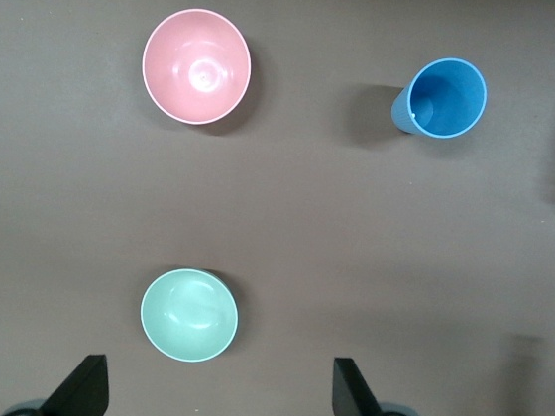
How far do I need to slide sideways to line up with the pink bowl at (197,60)? Tell me briefly.
Close to 5.4 cm left.
What's the lateral misalignment of the matt pale green bowl at (188,306) relative to the jaws? Tell me briefly.
Should be 7.6 cm left.
Using the camera on my hand, how far up or down is the pink bowl at (197,60) from where I point? Tell me briefly.
23.9 cm up.
How much more forward travel do the fingers need to be level with the matt pale green bowl at (188,306)? Tell me briefly.
Estimated 40.0 cm.
